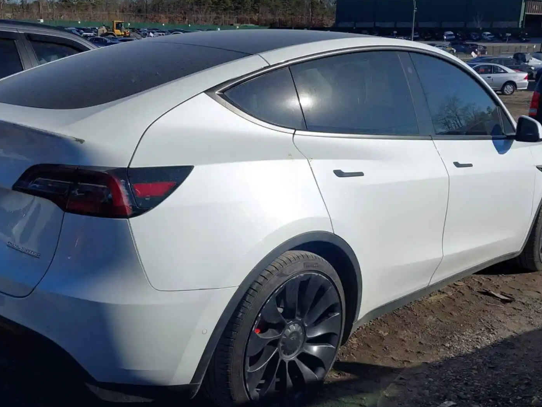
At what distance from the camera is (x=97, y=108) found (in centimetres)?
243

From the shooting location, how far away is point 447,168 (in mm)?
3547

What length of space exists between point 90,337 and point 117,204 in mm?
490

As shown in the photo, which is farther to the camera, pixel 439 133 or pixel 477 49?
pixel 477 49

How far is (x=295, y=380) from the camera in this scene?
291 centimetres

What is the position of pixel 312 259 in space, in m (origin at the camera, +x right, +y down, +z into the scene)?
(0.18, 0.25, 2.75)

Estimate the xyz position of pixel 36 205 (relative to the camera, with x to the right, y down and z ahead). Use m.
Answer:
(-0.87, 0.01, 2.29)

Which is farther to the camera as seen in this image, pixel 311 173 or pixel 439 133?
pixel 439 133

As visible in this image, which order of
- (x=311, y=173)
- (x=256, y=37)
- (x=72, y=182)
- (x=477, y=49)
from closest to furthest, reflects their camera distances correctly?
(x=72, y=182), (x=311, y=173), (x=256, y=37), (x=477, y=49)

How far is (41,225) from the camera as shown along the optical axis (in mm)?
2272

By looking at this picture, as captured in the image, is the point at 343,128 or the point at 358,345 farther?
the point at 358,345

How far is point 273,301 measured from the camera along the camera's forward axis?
2.63 metres

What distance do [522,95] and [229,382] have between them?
94.8 ft

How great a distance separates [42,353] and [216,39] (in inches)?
73.7

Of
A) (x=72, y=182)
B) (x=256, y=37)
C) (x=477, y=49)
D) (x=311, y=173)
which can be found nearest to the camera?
(x=72, y=182)

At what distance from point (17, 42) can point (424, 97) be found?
403 centimetres

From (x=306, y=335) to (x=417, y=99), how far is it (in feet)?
5.10

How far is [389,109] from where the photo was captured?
3391mm

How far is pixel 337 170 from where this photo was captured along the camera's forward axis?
2874 mm

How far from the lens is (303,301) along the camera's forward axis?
2.79m

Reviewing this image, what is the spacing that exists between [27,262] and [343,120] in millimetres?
1612

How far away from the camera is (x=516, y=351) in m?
3.71

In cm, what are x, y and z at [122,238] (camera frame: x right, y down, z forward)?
(-52, 12, 218)
